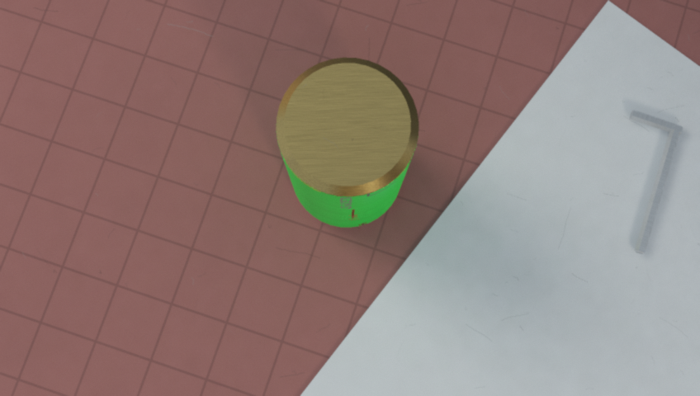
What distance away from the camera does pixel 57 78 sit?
0.501 metres

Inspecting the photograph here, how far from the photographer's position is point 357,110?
37.3 cm

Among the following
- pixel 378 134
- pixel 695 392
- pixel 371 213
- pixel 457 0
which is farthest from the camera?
pixel 457 0

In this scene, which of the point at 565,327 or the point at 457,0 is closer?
the point at 565,327

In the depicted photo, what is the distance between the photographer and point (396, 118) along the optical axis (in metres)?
0.373

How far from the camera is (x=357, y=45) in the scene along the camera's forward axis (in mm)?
506

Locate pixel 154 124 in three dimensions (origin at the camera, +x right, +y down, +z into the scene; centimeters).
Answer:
(-11.9, -4.5, 49.7)

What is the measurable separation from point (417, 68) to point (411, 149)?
0.471ft

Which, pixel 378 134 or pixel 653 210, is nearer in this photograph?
pixel 378 134

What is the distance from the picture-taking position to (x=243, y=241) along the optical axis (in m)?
0.486

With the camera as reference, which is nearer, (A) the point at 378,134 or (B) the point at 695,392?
(A) the point at 378,134

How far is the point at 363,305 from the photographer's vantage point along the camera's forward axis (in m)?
0.480

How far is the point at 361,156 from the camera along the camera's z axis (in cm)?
37.0

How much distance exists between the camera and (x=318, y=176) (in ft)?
1.208

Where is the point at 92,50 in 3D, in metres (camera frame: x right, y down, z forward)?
(-0.159, -0.091, 0.504)

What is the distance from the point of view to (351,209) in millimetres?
410

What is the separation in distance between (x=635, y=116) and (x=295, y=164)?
0.234m

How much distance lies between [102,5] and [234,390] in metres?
0.251

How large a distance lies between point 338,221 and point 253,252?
61 mm

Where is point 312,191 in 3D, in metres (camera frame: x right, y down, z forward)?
(-0.018, -0.003, 0.385)

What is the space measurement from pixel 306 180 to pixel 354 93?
0.046m

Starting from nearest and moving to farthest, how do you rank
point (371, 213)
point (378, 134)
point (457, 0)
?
point (378, 134), point (371, 213), point (457, 0)
